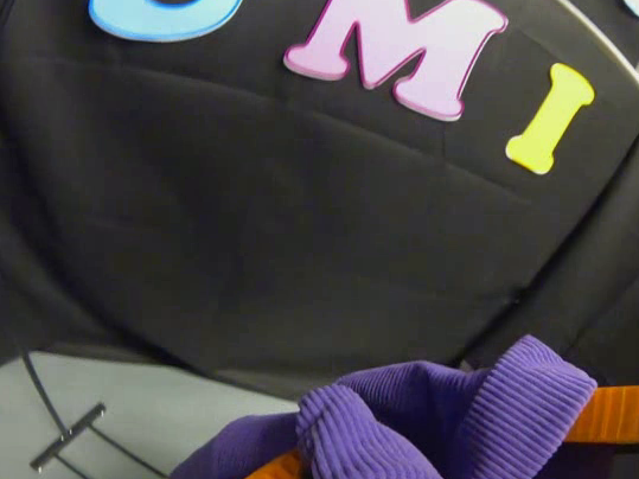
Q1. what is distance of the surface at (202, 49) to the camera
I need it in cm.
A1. Around 51.5 centimetres.

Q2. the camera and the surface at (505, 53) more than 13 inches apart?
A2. Yes.

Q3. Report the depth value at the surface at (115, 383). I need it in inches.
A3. Around 31.3 inches.

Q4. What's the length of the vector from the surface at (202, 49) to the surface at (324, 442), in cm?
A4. Around 61.8 centimetres.

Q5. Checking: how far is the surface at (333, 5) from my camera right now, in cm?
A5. Around 50.1 centimetres.

